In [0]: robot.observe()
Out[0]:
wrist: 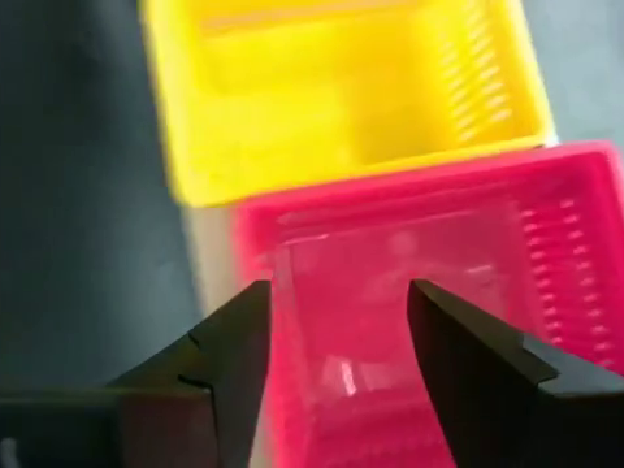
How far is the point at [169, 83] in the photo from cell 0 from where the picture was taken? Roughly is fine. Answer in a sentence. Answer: I'd estimate 17 centimetres.
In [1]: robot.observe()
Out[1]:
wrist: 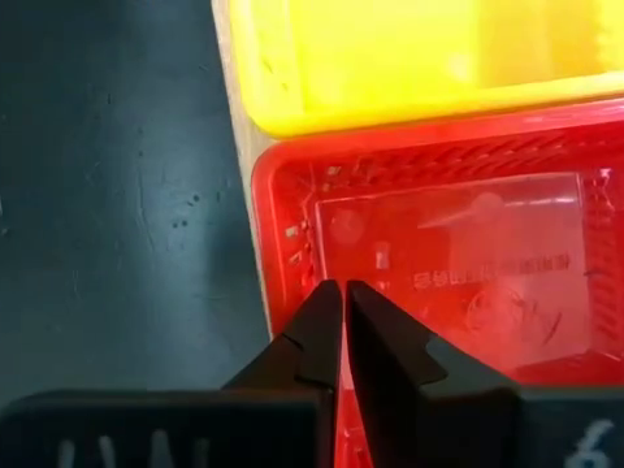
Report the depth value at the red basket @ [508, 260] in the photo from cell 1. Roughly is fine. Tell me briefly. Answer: Depth: 16 centimetres.
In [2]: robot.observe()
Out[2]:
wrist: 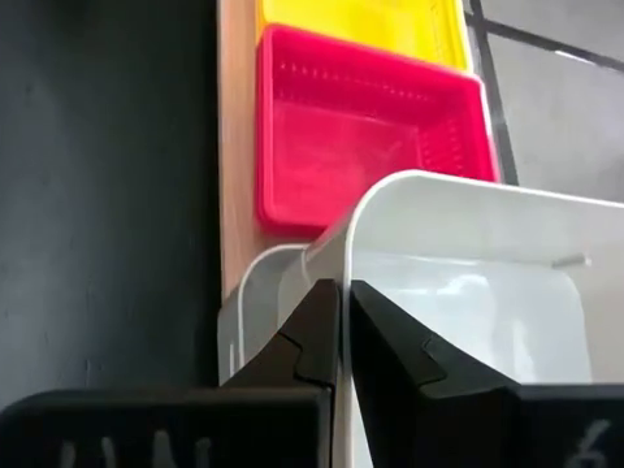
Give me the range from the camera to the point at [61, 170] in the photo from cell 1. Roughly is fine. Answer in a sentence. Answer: Its depth is about 20 centimetres.
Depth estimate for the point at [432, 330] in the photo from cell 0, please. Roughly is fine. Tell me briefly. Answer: Estimated at 9 centimetres.
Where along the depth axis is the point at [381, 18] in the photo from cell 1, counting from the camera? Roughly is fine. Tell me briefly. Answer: About 17 centimetres from the camera.
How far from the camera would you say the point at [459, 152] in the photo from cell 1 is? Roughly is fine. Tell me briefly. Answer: 11 centimetres from the camera.
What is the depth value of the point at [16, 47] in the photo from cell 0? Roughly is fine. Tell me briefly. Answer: Depth: 27 centimetres.
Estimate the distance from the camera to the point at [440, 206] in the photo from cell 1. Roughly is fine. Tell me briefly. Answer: About 16 centimetres.
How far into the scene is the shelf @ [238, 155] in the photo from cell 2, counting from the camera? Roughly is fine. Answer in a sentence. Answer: I'd estimate 29 centimetres.
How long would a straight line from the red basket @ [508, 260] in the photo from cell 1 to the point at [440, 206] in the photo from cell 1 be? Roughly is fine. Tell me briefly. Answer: Somewhere around 4 centimetres.
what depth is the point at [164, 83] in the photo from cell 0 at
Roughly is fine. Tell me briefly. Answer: About 17 centimetres.
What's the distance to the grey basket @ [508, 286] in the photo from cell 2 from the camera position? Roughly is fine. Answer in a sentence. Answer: The grey basket @ [508, 286] in the photo from cell 2 sits about 19 centimetres away.
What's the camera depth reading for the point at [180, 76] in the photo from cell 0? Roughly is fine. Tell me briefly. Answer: About 17 centimetres.
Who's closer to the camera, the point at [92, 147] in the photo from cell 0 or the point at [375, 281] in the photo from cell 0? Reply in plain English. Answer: The point at [375, 281] in the photo from cell 0, I think.
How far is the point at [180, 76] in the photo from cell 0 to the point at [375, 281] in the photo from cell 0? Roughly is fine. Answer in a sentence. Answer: My estimate is 14 centimetres.
